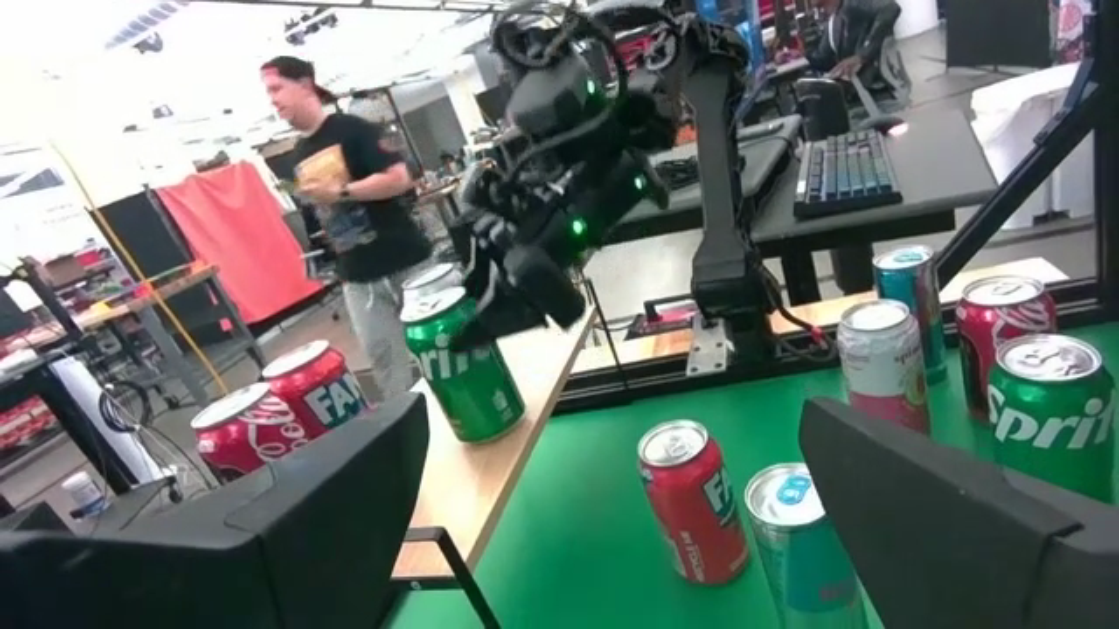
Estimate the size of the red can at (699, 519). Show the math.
Physical span ≈ 13.1 cm
Edge pixels: (667, 423), (720, 582)
Span in pixels = √((720 - 667)² + (582 - 423)²) = 168 px
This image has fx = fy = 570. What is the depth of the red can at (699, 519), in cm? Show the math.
Distance = focal length × physical span / span in pixels = 570 × 13.1 / 168 = 44.4 cm
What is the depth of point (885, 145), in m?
1.170
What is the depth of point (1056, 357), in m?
0.370
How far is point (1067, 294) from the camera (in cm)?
60.4
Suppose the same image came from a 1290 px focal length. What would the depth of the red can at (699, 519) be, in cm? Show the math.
Distance = focal length × physical span / span in pixels = 1290 × 13.1 / 168 = 100.6 cm
